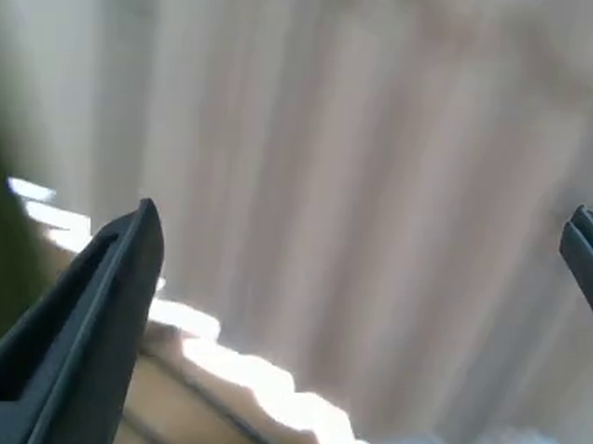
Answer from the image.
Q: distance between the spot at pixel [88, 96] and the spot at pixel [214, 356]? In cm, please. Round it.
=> About 64 cm
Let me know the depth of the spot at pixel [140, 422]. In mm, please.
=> About 1113 mm
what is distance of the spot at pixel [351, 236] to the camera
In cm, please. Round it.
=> About 100 cm
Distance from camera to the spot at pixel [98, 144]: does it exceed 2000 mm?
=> Nope
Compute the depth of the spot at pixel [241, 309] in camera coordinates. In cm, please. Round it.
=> About 126 cm
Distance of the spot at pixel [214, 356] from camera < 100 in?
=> Yep
